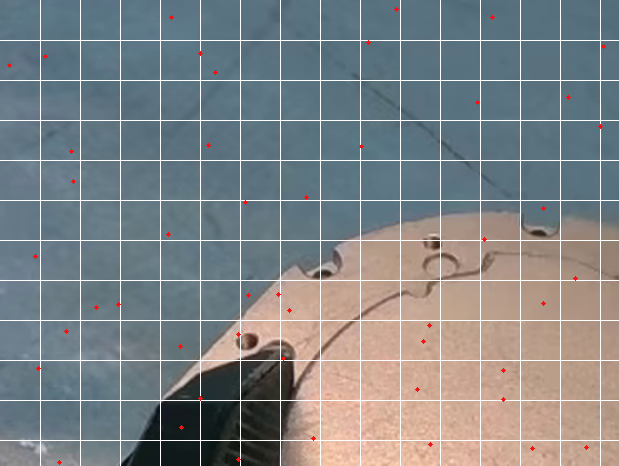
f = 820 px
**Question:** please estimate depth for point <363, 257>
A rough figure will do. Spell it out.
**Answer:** twelve centimetres

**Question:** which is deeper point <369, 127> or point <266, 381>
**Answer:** point <369, 127>

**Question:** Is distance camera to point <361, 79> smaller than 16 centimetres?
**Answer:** nope

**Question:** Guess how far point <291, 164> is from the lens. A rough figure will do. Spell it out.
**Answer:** nineteen centimetres

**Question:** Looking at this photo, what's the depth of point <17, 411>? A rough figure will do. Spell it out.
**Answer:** fifteen centimetres

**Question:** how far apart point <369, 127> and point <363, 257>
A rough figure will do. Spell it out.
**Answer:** eight centimetres

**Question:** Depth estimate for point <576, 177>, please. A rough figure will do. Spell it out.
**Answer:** nineteen centimetres

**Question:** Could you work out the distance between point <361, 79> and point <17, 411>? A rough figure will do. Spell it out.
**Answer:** eleven centimetres

